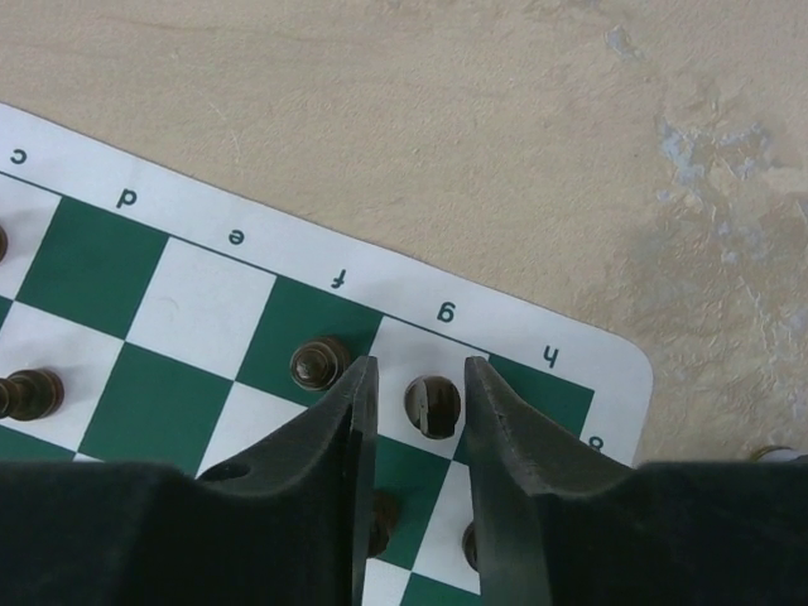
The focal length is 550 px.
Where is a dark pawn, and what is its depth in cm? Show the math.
Location: (24, 397)
Endpoints: (10, 375), (10, 417)
Apparent span = 417 - 375 = 42 px
Actual span ~ 1.2 cm
Distance = focal length * actual span / apparent span = 550 * 1.2 / 42 = 15.7 cm
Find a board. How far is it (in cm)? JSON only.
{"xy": [158, 293], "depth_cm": 17.5}
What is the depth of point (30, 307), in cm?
17.2
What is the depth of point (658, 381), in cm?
18.6
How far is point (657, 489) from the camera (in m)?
0.036
